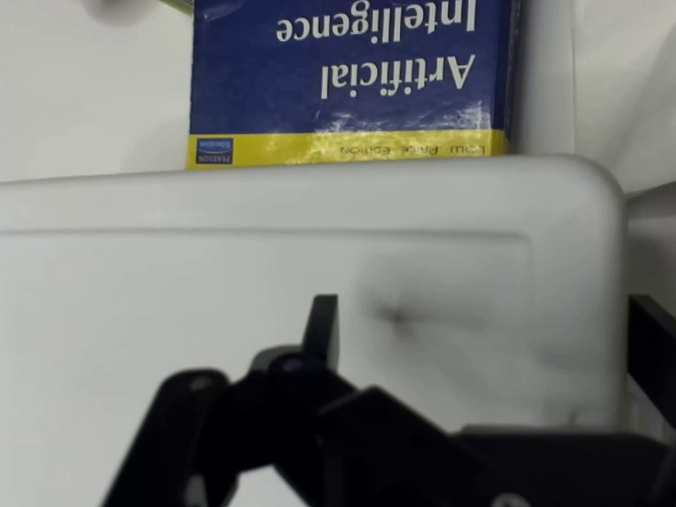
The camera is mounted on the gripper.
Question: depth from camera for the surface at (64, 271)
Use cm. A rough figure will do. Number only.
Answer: 23

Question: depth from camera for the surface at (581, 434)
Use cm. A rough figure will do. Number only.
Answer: 9

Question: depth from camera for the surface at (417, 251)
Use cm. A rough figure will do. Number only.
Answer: 16

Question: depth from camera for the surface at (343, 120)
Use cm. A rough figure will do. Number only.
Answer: 26

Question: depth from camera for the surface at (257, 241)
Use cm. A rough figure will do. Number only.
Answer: 19

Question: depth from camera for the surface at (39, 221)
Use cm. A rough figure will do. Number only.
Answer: 23

